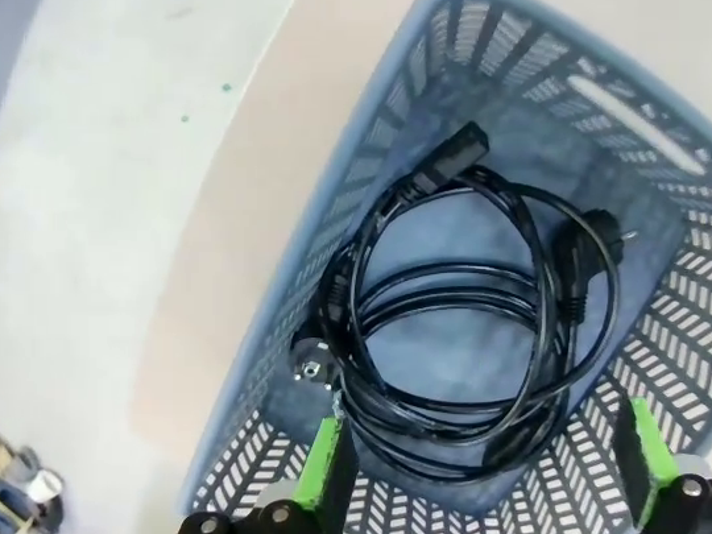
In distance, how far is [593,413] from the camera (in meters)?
0.28

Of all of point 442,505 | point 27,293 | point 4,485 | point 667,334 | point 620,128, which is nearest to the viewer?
point 620,128

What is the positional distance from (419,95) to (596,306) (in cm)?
17.8

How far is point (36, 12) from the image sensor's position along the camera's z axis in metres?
1.12

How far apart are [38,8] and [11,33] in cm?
14.4

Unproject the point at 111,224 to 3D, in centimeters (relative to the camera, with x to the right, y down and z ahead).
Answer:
(-70.3, -12.5, 124.9)

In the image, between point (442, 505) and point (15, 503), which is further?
point (15, 503)

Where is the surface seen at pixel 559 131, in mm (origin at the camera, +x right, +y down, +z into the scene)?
(123, -83, 265)

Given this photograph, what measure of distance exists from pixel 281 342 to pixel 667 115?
22.6cm

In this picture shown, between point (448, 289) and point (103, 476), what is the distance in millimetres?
1757

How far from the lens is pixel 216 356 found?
0.34 metres

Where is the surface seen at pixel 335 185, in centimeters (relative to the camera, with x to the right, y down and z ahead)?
(-0.8, -3.0, 17.4)

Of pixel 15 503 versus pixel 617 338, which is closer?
pixel 617 338

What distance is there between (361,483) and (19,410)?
1799 mm

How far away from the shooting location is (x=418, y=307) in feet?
0.97

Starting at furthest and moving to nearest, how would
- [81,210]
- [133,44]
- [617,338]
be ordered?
[81,210] > [133,44] > [617,338]

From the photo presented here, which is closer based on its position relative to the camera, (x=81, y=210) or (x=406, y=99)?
(x=406, y=99)

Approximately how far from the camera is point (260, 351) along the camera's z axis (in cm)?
20.3

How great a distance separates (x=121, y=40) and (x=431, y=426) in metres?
1.31

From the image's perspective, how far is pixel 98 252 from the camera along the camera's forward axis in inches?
50.16

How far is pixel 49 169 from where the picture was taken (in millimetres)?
1233

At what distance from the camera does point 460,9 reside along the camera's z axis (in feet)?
0.55

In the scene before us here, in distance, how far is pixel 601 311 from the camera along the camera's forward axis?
29.0 cm
